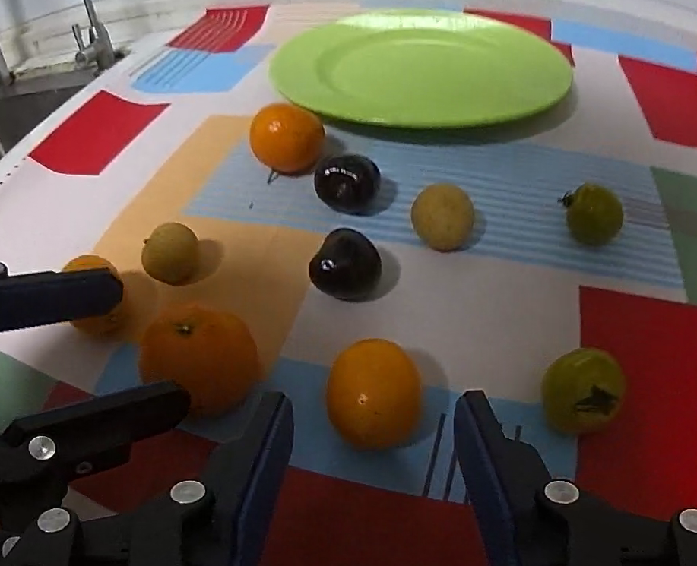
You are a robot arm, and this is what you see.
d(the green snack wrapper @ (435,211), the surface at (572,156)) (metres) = Green snack wrapper not visible.
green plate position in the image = (420,67)
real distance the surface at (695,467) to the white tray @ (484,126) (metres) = Not in frame.
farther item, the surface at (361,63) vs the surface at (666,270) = surface at (361,63)
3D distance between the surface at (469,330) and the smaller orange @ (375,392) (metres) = 0.059
